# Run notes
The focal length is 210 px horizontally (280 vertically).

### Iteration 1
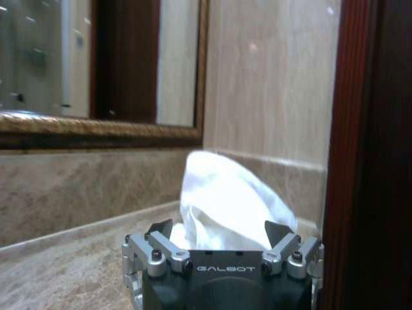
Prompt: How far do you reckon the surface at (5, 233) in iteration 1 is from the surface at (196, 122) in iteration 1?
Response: The distance separating the surface at (5, 233) in iteration 1 and the surface at (196, 122) in iteration 1 is roughly 47.0 cm.


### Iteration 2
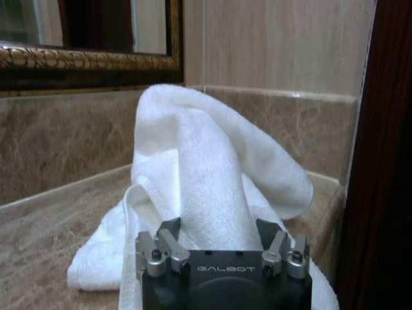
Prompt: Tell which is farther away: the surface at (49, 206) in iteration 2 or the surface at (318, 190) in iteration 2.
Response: Comparing how far the surface at (49, 206) in iteration 2 and the surface at (318, 190) in iteration 2 are from the camera, the farther is the surface at (318, 190) in iteration 2.

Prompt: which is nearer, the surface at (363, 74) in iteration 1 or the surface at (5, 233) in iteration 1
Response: When the surface at (363, 74) in iteration 1 and the surface at (5, 233) in iteration 1 are compared by distance to the camera, the closer is the surface at (5, 233) in iteration 1.

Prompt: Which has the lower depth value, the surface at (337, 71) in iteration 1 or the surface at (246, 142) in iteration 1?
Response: Between the surface at (337, 71) in iteration 1 and the surface at (246, 142) in iteration 1, the lens is nearest to the surface at (337, 71) in iteration 1.

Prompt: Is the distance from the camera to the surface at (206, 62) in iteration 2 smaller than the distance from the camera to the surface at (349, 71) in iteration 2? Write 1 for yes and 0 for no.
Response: 0

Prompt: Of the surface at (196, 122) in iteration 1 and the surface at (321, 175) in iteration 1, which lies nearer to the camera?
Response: For the surface at (196, 122) in iteration 1 versus the surface at (321, 175) in iteration 1, closer to the camera is the surface at (321, 175) in iteration 1.

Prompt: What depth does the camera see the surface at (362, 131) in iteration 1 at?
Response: The distance between the lens and the surface at (362, 131) in iteration 1 is 49.5 cm.

